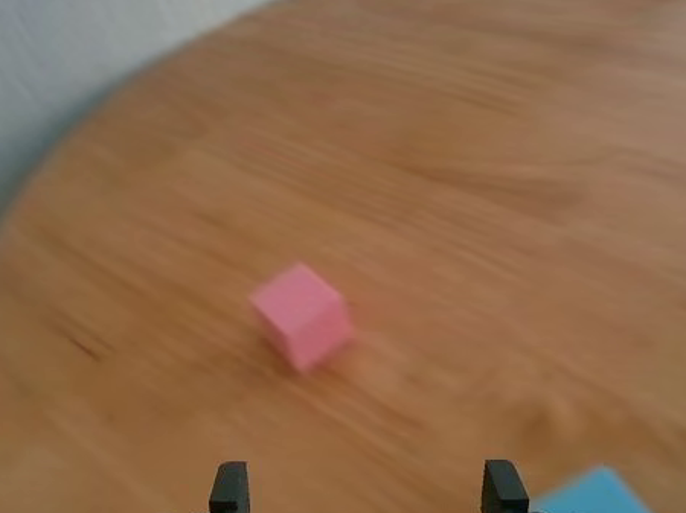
Measured across, the pink block @ 304,317 comes to 3.5 centimeters.
The depth of the pink block @ 304,317 is 25.5 centimeters.
